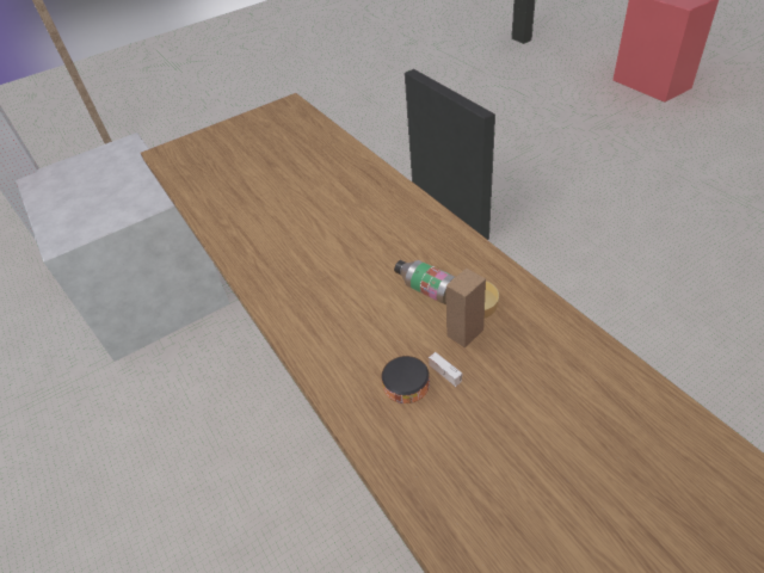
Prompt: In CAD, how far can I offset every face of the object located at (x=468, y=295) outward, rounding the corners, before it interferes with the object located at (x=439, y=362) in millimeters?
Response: 57 mm

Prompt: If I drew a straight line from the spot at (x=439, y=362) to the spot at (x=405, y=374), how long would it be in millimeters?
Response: 70 mm

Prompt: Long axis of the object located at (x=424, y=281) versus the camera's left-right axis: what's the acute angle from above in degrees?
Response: 38°

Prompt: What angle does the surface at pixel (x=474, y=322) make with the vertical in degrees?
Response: 0°

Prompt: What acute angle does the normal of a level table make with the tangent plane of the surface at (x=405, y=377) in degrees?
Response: 90°

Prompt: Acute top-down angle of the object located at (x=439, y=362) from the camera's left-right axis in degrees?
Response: 49°

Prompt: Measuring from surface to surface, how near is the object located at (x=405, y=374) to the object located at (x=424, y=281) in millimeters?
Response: 150 mm

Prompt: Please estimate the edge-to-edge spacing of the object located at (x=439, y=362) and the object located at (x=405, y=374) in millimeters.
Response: 17 mm

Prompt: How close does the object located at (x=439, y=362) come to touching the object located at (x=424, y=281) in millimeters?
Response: 126 mm

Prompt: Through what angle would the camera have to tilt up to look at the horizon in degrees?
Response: 45°

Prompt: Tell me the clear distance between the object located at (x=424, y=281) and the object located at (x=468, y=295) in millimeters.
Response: 50 mm

